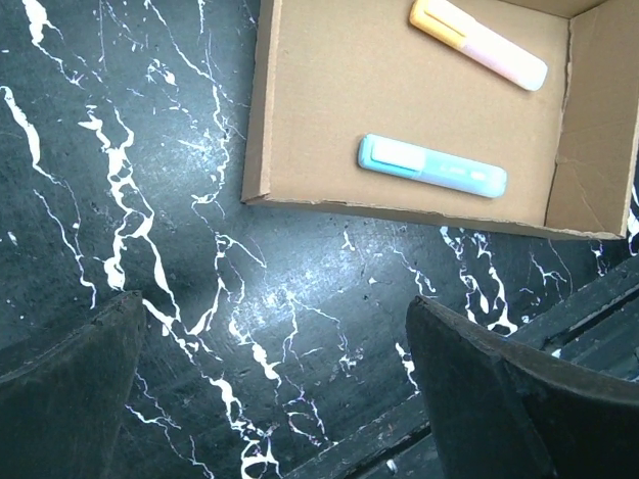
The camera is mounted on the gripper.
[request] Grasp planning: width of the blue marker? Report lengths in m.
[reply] 0.023 m
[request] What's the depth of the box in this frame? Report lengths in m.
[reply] 0.308 m
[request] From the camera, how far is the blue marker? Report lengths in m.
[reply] 0.312 m
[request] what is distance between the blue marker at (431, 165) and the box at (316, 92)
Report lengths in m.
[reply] 0.096 m
